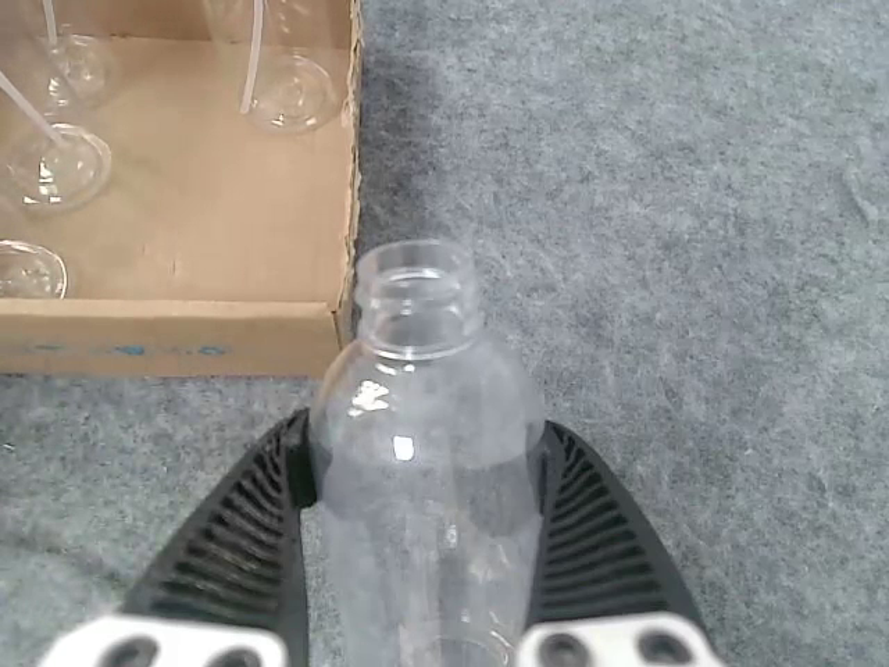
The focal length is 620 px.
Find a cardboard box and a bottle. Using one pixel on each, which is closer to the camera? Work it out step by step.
Cardboard box: pixel (209, 260), depth ≈ 23.5 cm
Bottle: pixel (427, 417), depth ≈ 11.8 cm
Comparison: 11.8 < 23.5
Answer: bottle
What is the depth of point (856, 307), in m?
0.247
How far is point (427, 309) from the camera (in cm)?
11.8
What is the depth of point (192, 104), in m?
0.262
